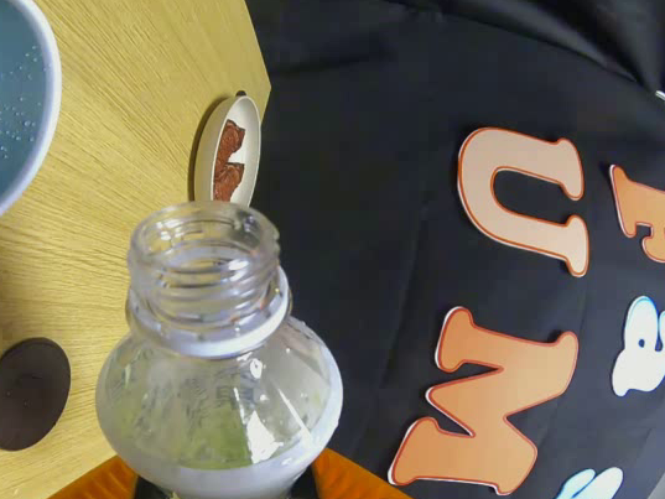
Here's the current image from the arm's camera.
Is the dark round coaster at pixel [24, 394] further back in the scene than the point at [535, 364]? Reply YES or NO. NO
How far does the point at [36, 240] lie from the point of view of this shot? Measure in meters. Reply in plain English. The depth of the point at [36, 240] is 0.248 m.
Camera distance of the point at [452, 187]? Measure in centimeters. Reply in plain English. The distance from the camera to the point at [452, 187] is 75.0 cm.
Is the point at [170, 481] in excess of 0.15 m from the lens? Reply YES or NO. NO
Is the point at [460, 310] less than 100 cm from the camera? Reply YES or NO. YES
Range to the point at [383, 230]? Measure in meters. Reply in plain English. In this image, the depth of the point at [383, 230] is roughly 0.720 m.
